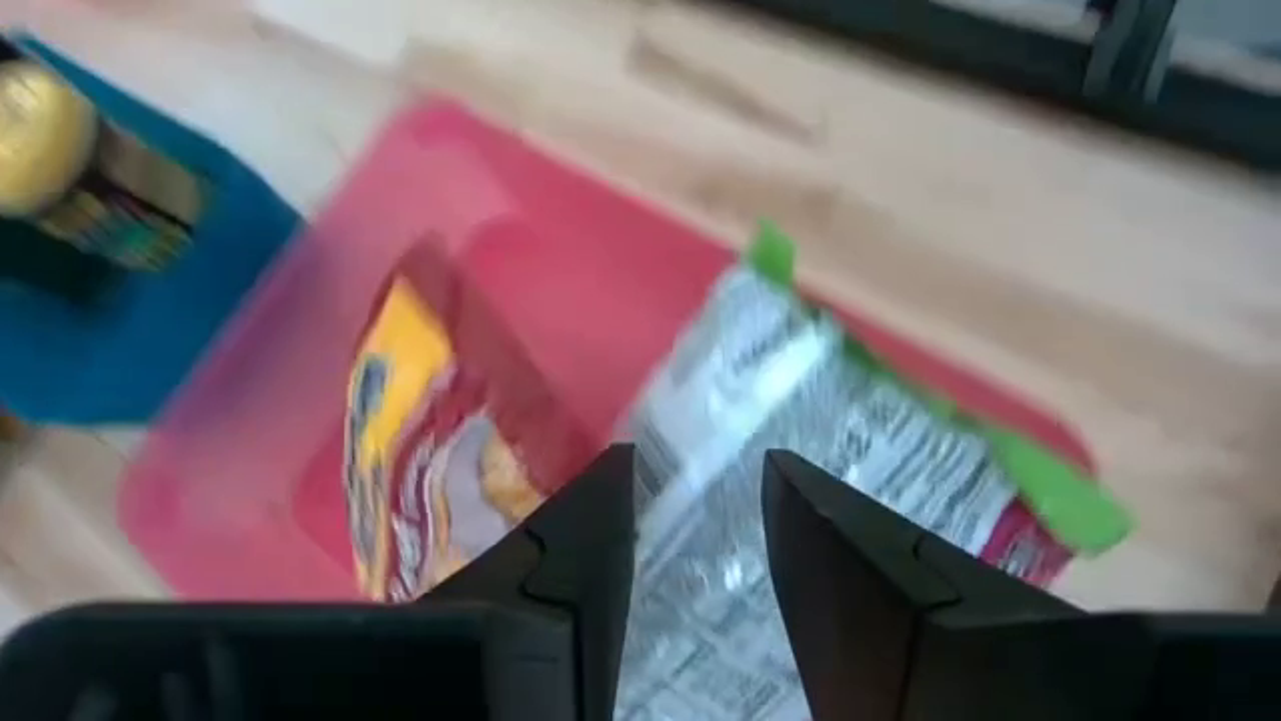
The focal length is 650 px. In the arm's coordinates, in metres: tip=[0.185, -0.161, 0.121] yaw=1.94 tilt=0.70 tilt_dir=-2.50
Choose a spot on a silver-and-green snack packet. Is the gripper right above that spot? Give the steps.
Silver-and-green snack packet: at (803, 433)
Going straight down, the gripper lands at: (731, 504)
Error right in the picture ≈ 0.018 m
Error up in the picture ≈ 0.016 m
Picture right, in the arm's axes = (cos(yaw), sin(yaw)) = (cos(1.94), sin(1.94)) = (-0.361, 0.933)
Picture up, in the arm's axes = (-sin(yaw), cos(yaw)) = (-0.933, -0.361)
Move = error right × picture right + error up × picture up = 0.018 × (-0.361, 0.933) + 0.016 × (-0.933, -0.361) = (-0.021, 0.011) m
Goal = tip + move = (0.185, -0.161) + (-0.021, 0.011) = (0.164, -0.150) m
Length of the move = √((-0.021)² + 0.011²) = 0.024 m
Lined up (within 0.02 m)? 0.024 ≥ 0.02, so no
